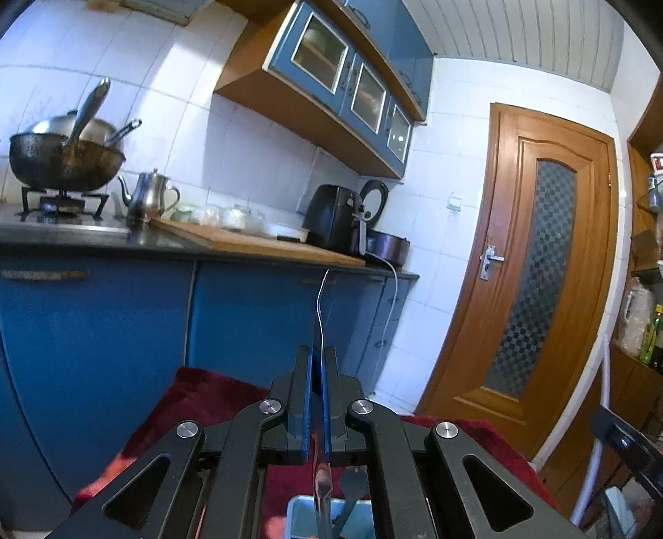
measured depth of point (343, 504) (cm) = 12.1
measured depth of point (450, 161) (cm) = 135.8
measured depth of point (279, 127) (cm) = 107.4
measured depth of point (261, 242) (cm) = 61.8
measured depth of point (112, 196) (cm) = 60.9
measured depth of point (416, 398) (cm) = 139.6
